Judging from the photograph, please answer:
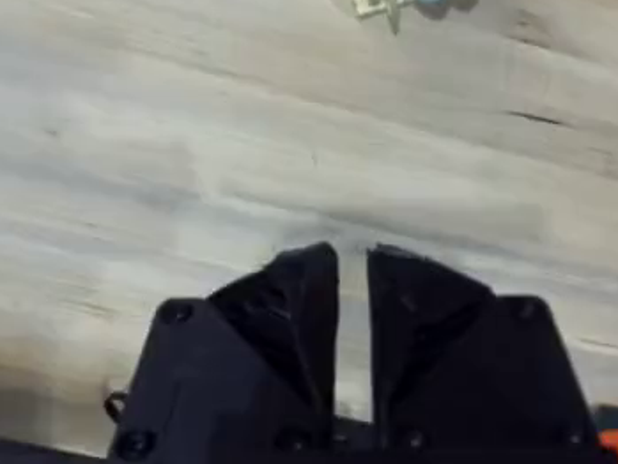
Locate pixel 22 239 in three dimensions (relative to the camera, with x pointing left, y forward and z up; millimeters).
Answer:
(221, 515, -6)

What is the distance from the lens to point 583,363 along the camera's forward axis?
534 millimetres

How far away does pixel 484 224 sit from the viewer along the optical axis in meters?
0.527

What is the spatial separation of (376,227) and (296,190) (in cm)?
7.1

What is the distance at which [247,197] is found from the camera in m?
0.519

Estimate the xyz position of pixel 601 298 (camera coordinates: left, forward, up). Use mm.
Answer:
(-246, 534, -56)

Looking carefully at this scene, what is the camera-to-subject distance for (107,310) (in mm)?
520

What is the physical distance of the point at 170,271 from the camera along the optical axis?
52.0 centimetres

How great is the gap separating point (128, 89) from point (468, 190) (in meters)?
0.283

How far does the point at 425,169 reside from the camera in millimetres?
524

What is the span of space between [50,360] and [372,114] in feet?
1.046

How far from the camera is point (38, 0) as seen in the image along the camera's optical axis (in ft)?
1.661

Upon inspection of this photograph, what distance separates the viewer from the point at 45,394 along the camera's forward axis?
0.520 meters

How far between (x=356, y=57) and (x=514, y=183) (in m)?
0.166

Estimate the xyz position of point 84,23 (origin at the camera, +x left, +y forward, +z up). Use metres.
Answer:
(0.173, 0.509, 0.162)

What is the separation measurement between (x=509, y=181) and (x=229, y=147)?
23.0cm

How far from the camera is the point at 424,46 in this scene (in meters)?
0.519

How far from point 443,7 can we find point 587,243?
0.753 feet
